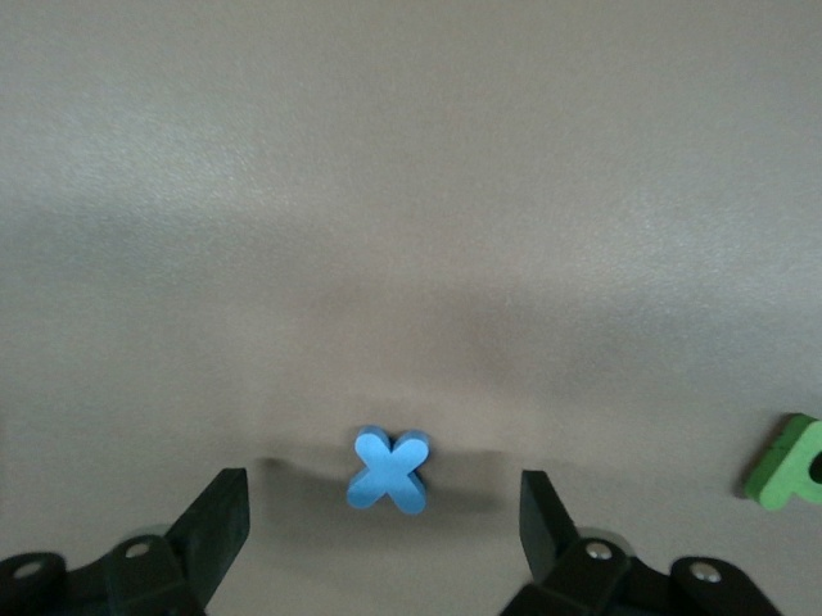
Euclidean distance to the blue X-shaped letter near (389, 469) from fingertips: 2.1 cm
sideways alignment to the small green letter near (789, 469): right by 12.6 cm
